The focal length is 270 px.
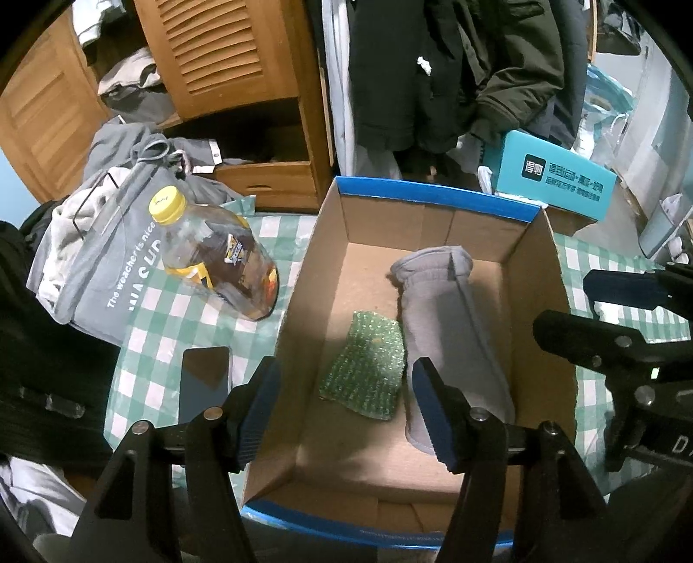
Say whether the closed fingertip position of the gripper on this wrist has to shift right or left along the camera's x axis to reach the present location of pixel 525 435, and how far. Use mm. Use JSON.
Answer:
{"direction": "right", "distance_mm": 60}

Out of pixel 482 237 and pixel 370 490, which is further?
pixel 482 237

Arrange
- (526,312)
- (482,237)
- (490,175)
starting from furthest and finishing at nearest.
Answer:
1. (490,175)
2. (482,237)
3. (526,312)

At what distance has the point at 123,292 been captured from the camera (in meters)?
0.33

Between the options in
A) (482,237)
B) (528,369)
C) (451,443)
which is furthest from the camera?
(482,237)

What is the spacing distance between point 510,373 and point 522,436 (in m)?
0.23

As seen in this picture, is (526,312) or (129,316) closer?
(526,312)

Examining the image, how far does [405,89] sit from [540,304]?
43.4 cm

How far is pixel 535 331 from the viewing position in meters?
0.10

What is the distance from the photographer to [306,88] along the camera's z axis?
0.50 meters

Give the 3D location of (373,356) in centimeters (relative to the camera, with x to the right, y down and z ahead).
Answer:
(2.9, 6.6, 26.6)

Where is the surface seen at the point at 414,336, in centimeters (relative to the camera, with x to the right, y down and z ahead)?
(6.5, 4.2, 24.0)

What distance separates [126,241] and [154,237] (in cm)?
6.0

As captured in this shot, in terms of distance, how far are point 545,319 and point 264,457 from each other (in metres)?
0.20

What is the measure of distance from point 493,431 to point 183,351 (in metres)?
0.35

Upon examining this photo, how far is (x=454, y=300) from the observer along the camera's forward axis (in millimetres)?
246

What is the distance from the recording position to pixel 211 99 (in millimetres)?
497

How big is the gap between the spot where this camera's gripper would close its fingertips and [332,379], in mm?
132

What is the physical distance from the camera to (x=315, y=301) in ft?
0.83

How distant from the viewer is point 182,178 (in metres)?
0.68

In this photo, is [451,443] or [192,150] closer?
[451,443]

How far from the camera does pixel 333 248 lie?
0.29m

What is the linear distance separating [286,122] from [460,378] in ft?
3.72

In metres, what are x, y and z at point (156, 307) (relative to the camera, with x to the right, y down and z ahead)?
(-0.289, 0.023, 0.332)

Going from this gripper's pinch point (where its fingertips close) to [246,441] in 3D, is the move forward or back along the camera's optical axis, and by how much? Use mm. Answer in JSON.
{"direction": "back", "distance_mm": 64}

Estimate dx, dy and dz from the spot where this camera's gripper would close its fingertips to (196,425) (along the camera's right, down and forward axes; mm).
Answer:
(-44, 5, -68)

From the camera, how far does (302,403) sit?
243 millimetres
